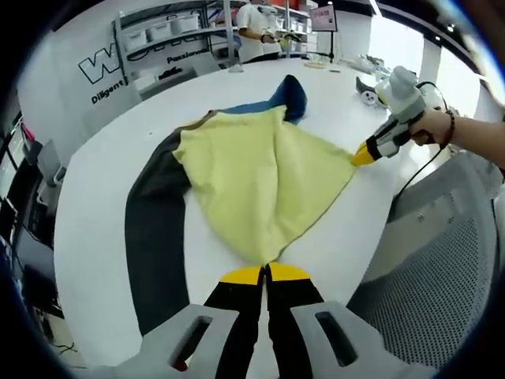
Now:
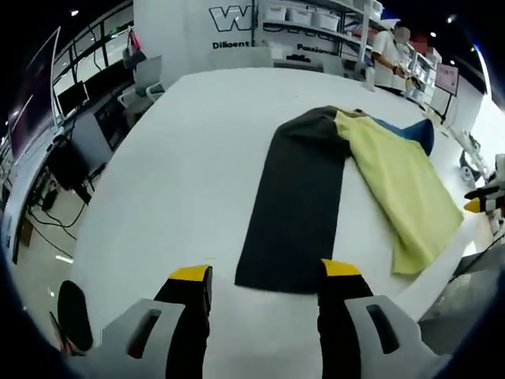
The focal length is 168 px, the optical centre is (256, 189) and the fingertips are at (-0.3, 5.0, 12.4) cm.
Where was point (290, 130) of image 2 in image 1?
[140, 191]
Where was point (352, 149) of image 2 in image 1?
[188, 177]
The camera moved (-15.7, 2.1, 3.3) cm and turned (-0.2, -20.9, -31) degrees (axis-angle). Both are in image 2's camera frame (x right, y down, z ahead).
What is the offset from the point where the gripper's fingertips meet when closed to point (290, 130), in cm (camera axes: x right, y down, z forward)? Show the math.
In image 1: (140, 191)
Lens distortion: too large to triangulate
Depth ≈ 28.6 cm
Right of the camera ≈ 6.2 cm
Down from the camera ≈ -10.6 cm
Offset = (right, down, depth) - fingertips = (6.2, -10.6, 28.6) - (-0.3, 5.0, 12.4) = (6.5, -15.6, 16.2) cm
Would the fingertips close on that exact spot? no
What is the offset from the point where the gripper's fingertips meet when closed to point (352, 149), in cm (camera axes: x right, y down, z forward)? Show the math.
In image 1: (188, 177)
Lens distortion: too large to triangulate
Depth ≈ 25.2 cm
Right of the camera ≈ 16.7 cm
Down from the camera ≈ -6.9 cm
Offset = (right, down, depth) - fingertips = (16.7, -6.9, 25.2) - (-0.3, 5.0, 12.4) = (17.0, -11.9, 12.8) cm
Would the fingertips close on that exact spot? no
